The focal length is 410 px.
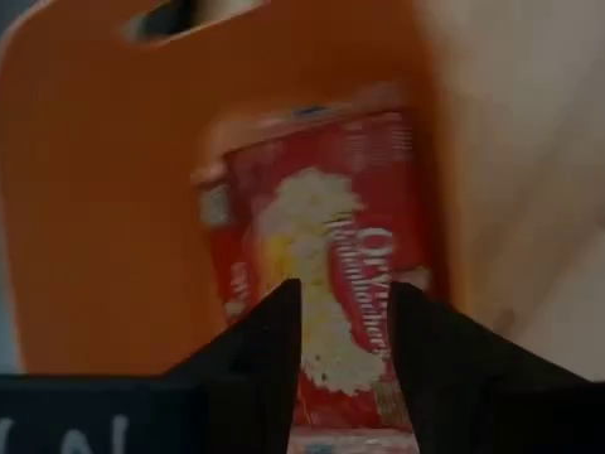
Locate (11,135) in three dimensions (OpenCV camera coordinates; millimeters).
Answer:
(-130, -41, 185)

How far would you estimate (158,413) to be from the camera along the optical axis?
34 millimetres

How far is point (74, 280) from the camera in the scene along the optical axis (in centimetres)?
20.5

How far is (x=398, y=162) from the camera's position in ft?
0.593

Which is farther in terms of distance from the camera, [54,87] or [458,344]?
[54,87]

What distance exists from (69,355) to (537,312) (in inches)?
8.71

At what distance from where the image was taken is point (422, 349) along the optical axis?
0.264 feet

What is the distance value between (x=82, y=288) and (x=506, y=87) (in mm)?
222

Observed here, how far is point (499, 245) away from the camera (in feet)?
0.608

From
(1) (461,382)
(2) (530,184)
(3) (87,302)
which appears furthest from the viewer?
(3) (87,302)

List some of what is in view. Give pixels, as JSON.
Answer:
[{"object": "red bag", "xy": [324, 252]}]

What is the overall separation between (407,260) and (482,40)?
103mm

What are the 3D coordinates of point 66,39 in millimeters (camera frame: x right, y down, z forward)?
(-104, -82, 181)

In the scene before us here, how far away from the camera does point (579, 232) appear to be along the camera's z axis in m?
0.170

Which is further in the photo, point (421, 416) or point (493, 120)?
point (493, 120)

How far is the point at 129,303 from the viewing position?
0.732 ft

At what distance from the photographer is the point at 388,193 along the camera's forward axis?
0.597 feet

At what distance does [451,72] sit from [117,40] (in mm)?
154
